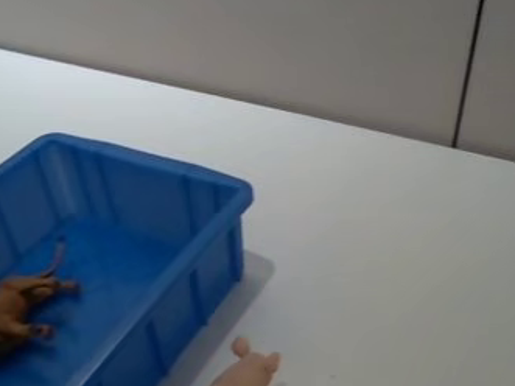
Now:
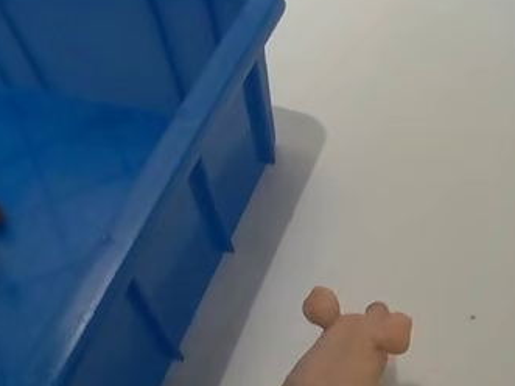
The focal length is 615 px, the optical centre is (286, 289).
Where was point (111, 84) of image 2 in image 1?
[155, 226]
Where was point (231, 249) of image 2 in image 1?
[206, 325]
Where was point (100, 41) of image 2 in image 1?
[154, 202]
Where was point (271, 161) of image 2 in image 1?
[238, 279]
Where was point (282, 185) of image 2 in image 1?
[243, 295]
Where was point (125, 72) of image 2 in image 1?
[164, 220]
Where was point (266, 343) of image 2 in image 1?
[216, 376]
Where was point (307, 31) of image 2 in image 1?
[277, 210]
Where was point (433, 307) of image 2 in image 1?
[312, 369]
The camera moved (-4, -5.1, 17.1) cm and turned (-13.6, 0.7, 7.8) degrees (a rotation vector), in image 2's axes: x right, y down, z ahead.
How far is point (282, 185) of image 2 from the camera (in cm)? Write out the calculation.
Match in image 1: (243, 295)
Lens distortion: small
Without the rotation = (243, 295) rotated by (13.6, -0.7, -7.8) degrees = (225, 154)
Shift in x = 225 - 282 = -57 px
Pixels from centre = 225 - 286 = -61 px
Depth = (focal length × move right - pixels from centre × move ahead) / shift = (615 × (-4) - (-61) × 17.1) / (-57) = (-2460 - (-1043.1)) / (-57) = -1416.9 / (-57) = 24.9 cm
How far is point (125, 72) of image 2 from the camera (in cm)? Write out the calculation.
Match in image 1: (164, 220)
Lens distortion: small
Without the rotation = (164, 220) rotated by (13.6, -0.7, -7.8) degrees = (130, 85)
Shift in y = 85 - 72 = 13 px
Pixels from centre = 85 - 289 = -204 px
Depth = (focal length × move down - pixels from centre × move ahead) / shift = (615 × (-5.1) - (-204) × 17.1) / 13 = (-3136.5 - (-3488.4)) / 13 = 351.9 / 13 = 27.1 cm
